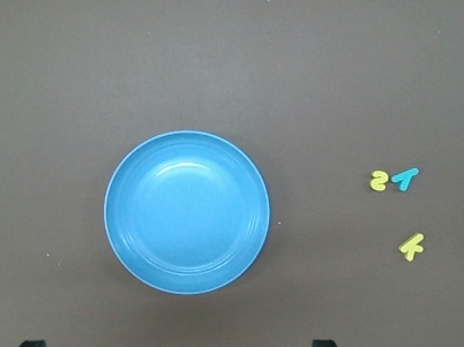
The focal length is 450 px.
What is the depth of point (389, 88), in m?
0.550
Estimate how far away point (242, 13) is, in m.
0.544
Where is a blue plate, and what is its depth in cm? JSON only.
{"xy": [186, 216], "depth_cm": 55.2}
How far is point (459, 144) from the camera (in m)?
0.554
